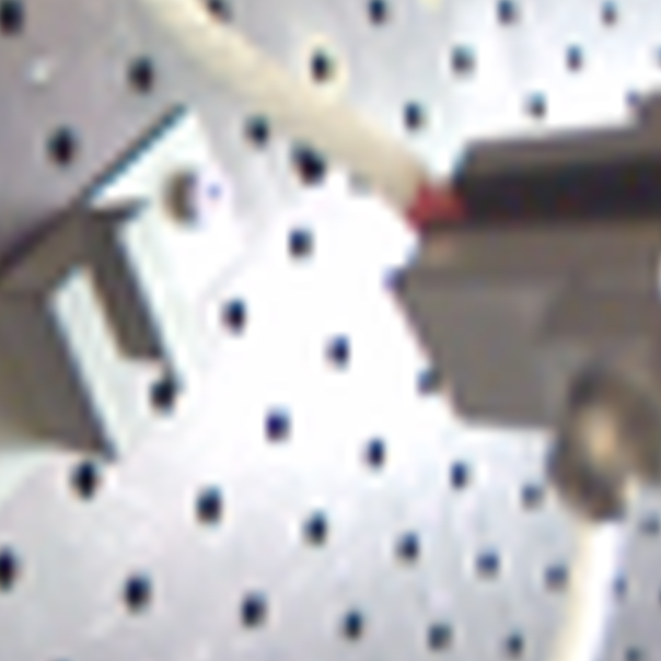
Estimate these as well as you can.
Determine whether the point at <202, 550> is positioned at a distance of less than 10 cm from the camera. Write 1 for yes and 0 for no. 0
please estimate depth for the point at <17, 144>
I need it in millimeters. Close to 247 mm.
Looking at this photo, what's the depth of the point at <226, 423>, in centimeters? 28.7 cm from the camera.
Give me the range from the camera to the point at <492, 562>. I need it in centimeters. Its depth is about 35.8 cm.
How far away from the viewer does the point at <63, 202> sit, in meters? The camera is 0.256 m from the point at <63, 202>.
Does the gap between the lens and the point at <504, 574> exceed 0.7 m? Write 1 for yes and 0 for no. 0
